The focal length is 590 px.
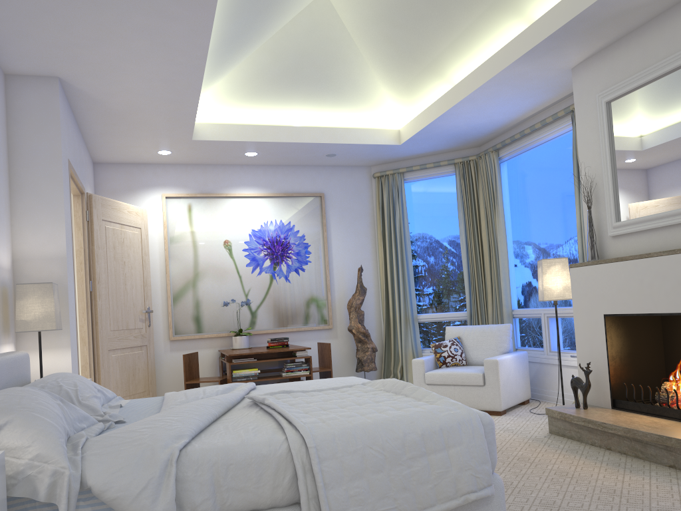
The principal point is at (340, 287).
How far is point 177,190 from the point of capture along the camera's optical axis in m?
5.94

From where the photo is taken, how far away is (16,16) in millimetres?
2975

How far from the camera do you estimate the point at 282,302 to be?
6.18m

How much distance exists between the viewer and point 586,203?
4.05 metres

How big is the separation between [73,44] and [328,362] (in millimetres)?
3486

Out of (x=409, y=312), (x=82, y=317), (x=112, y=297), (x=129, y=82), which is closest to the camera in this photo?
(x=129, y=82)

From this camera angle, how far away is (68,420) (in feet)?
6.55

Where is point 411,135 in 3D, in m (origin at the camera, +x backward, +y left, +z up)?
(-5.53, -0.67, 1.42)

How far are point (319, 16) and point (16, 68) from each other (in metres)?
2.31

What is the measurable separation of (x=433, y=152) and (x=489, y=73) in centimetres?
194

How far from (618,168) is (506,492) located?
221cm

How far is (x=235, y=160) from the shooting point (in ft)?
19.6

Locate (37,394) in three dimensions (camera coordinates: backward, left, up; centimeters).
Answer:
(-193, 99, -35)

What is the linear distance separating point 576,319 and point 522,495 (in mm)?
1702

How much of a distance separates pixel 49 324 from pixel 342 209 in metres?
3.70

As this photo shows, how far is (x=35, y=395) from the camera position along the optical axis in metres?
1.90

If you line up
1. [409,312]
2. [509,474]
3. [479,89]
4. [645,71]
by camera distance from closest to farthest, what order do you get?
[509,474]
[645,71]
[479,89]
[409,312]

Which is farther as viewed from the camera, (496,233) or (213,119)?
(496,233)

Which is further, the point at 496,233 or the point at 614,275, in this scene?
the point at 496,233

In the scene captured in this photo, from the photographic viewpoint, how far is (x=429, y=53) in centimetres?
468

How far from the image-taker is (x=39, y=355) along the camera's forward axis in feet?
11.1

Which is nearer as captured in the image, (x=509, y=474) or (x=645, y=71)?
(x=509, y=474)

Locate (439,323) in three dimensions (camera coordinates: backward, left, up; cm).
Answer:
(-623, -105, -38)
